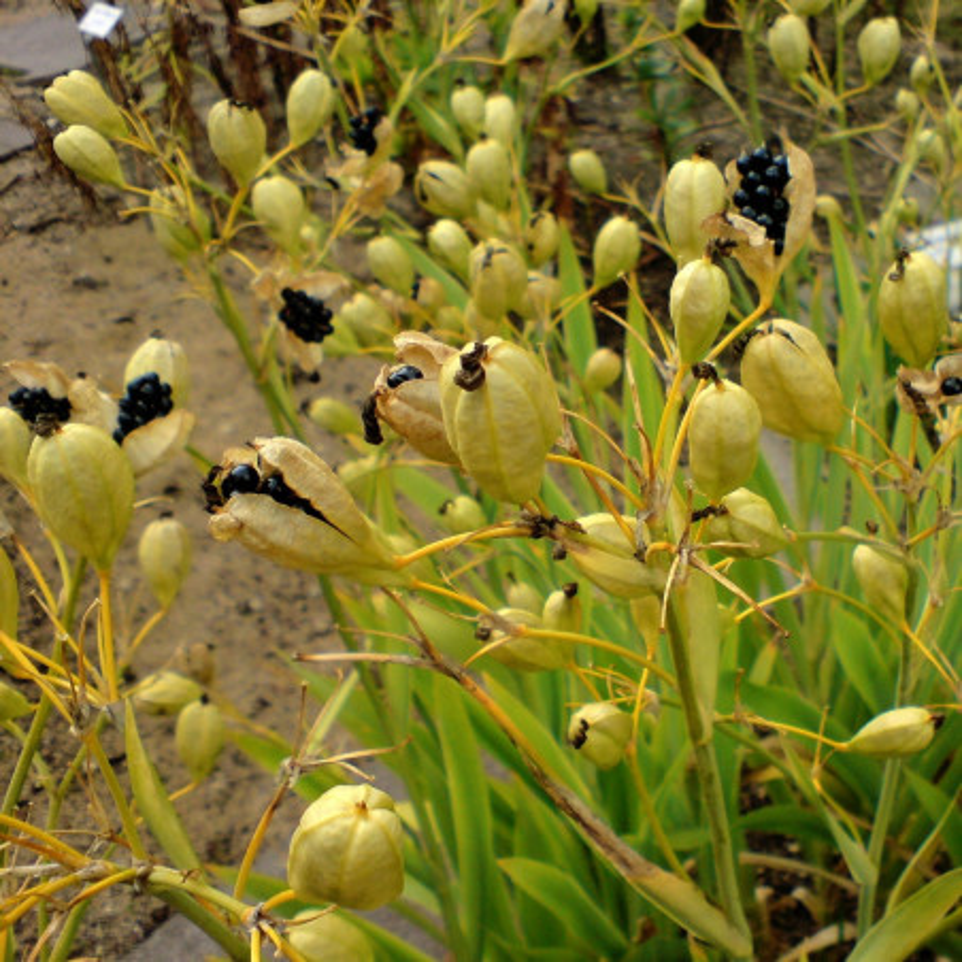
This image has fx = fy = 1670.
How big is the cluster of black seeds at <765, 190> along its longest side, in mm?
21
How big is the seed pod at <501, 416> along its longest side, in mm?
25
What does the seed pod at <501, 416> measure across, in mm?
18
